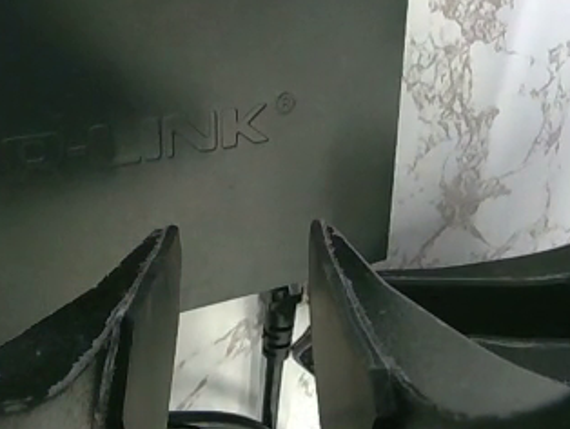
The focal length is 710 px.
Find the distance between the point at column 387, row 33 and the camera. Use m. Return JSON.
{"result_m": 0.185}
Please tell me the depth of the point at column 157, row 211 as seen from the camera. Use m. Return JSON.
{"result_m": 0.173}
Length of the straight line joining the point at column 82, row 217 and the point at column 387, row 33? Use m. Return JSON.
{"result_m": 0.091}
Estimate how far the point at column 213, row 257 lies from the point at column 98, row 211 in the physical scene. Use m. Return JSON.
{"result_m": 0.034}
Is it the point at column 427, row 79 or the point at column 98, row 211 that's closer to the camera? Return JSON.
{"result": "point at column 98, row 211"}
Estimate the camera's range to the point at column 213, row 257. Use m. Return JSON.
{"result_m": 0.186}
